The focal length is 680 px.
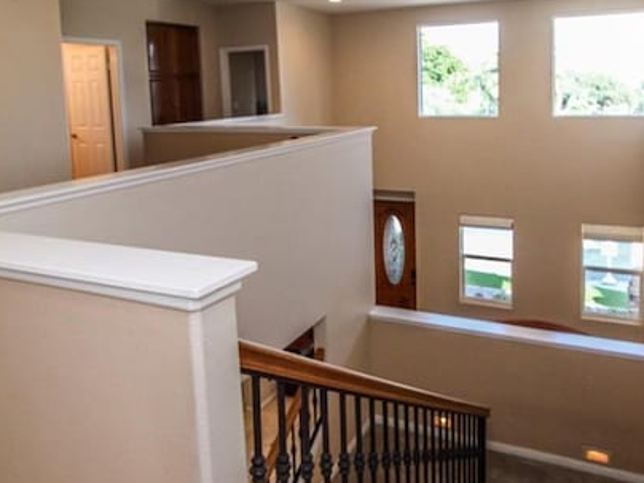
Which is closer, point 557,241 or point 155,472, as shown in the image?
point 155,472

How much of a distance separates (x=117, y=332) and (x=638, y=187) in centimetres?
785

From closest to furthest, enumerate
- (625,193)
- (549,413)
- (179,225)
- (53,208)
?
1. (53,208)
2. (179,225)
3. (549,413)
4. (625,193)

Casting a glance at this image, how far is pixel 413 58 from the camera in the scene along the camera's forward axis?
9326 millimetres

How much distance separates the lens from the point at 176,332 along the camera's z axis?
1306mm

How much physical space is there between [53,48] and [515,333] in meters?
4.22

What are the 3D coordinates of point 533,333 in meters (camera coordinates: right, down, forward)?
(1.85, 0.81, 5.76)

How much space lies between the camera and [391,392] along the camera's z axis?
7.87ft

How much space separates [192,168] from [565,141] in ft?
19.4

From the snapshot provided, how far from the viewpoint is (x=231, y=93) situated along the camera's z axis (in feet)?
30.6

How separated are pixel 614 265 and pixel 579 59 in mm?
2616

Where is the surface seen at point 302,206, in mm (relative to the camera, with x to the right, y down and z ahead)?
(-139, -257, 5066)

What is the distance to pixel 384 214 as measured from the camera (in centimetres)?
1005

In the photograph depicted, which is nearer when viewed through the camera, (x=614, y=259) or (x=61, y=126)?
(x=61, y=126)

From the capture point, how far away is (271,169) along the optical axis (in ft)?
15.3

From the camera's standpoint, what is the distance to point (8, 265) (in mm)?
1529

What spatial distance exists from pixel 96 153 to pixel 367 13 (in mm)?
4183

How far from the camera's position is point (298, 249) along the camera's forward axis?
16.6 feet

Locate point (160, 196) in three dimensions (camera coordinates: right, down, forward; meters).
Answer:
(-0.84, -0.23, 3.67)

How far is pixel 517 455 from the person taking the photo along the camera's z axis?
233 inches

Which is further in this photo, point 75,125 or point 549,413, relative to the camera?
point 75,125

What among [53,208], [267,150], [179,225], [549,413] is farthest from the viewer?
[549,413]

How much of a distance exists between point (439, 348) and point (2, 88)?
3.95 meters
